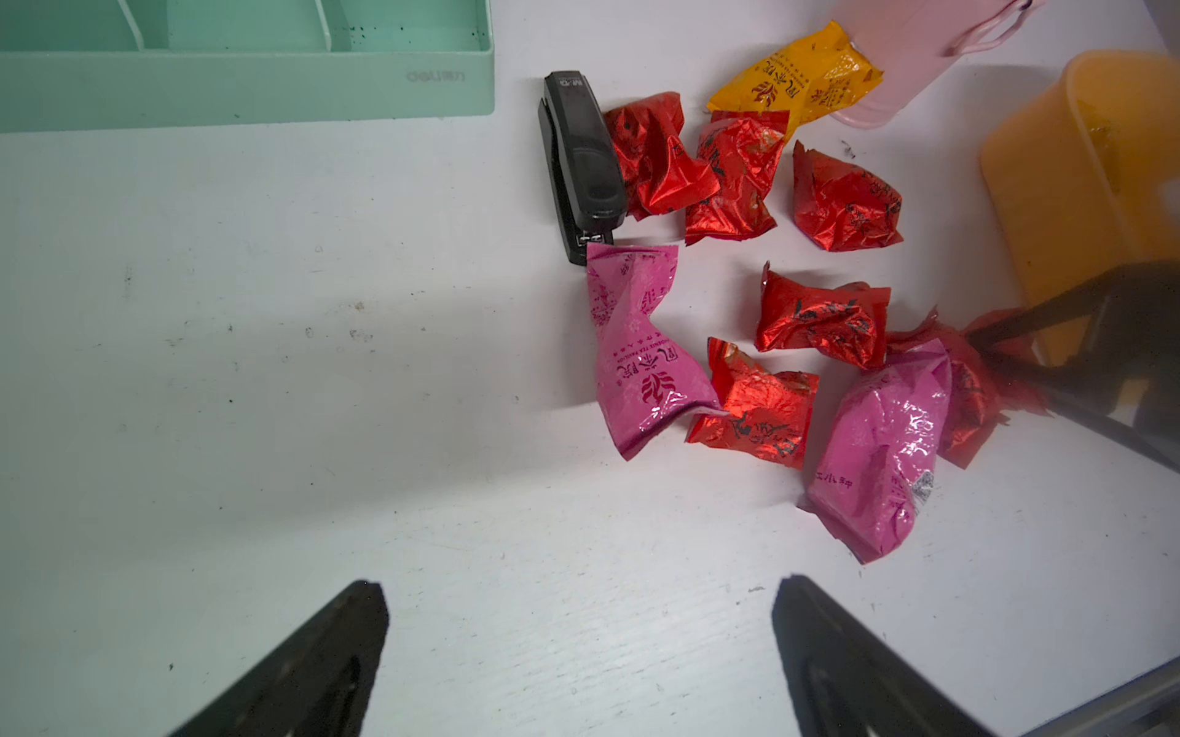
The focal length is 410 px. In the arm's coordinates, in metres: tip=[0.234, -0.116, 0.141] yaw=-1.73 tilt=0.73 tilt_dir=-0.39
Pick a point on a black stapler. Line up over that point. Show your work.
Black stapler: pixel (584, 162)
Where the gripper would land: (536, 525)
Gap right in the image ≈ 0.018 m
Gap up in the image ≈ 0.180 m
Image right, in the arm's axes = (cos(yaw), sin(yaw)) = (cos(-1.73), sin(-1.73)) = (-0.159, -0.987)
Image up, in the arm's axes = (-sin(yaw), cos(yaw)) = (0.987, -0.159)
Move = gap right × image right + gap up × image up = 0.018 × (-0.159, -0.987) + 0.180 × (0.987, -0.159) = (0.175, -0.046) m
Goal = tip + move = (0.234, -0.116) + (0.175, -0.046) = (0.409, -0.162) m
Length of the move = √(0.175² + (-0.046)²) = 0.181 m
Lined up already (within 0.02 m)? 0.181 ≥ 0.02, so no
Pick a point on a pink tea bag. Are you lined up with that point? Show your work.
Pink tea bag: pixel (874, 474)
Where the gripper would land: (536, 525)
Gap right in the image ≈ 0.164 m
Gap up in the image ≈ 0.024 m
Image right, in the arm's axes = (cos(yaw), sin(yaw)) = (cos(-1.73), sin(-1.73)) = (-0.159, -0.987)
Image up, in the arm's axes = (-sin(yaw), cos(yaw)) = (0.987, -0.159)
Move = gap right × image right + gap up × image up = 0.164 × (-0.159, -0.987) + 0.024 × (0.987, -0.159) = (-0.002, -0.166) m
Goal = tip + move = (0.234, -0.116) + (-0.002, -0.166) = (0.232, -0.282) m
Length of the move = √((-0.002)² + (-0.166)²) = 0.166 m
Lined up (within 0.02 m)? 0.166 ≥ 0.02, so no
